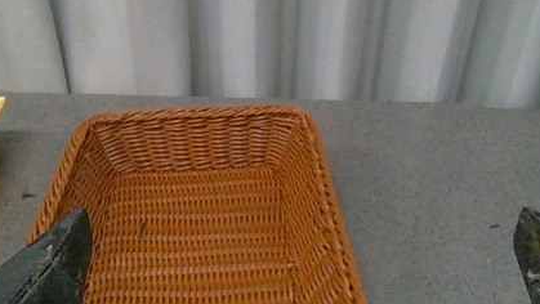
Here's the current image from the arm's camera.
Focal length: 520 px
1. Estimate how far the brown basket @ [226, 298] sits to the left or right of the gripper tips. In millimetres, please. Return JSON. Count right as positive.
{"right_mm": -28}
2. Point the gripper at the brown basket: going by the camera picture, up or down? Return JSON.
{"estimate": "down"}
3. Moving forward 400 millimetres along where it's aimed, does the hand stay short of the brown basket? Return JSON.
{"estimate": false}
